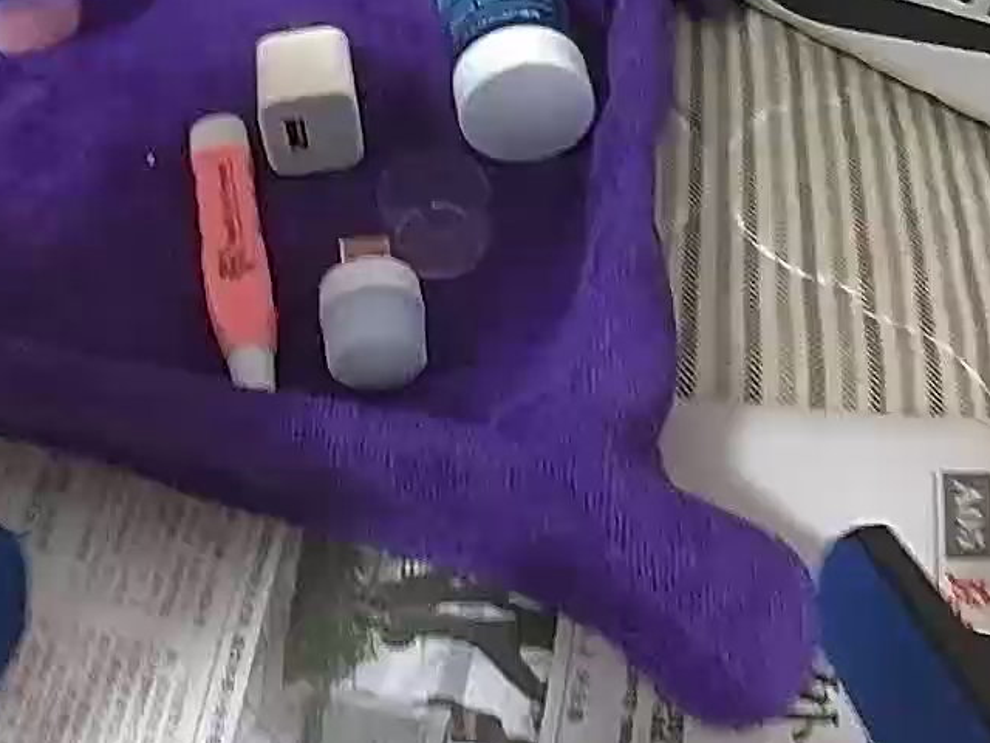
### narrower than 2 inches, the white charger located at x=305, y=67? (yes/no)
yes

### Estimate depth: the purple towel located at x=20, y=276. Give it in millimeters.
roughly 244 millimeters

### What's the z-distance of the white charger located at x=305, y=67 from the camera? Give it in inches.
roughly 9.7 inches

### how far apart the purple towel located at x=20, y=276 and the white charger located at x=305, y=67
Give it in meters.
roughly 0.097 meters

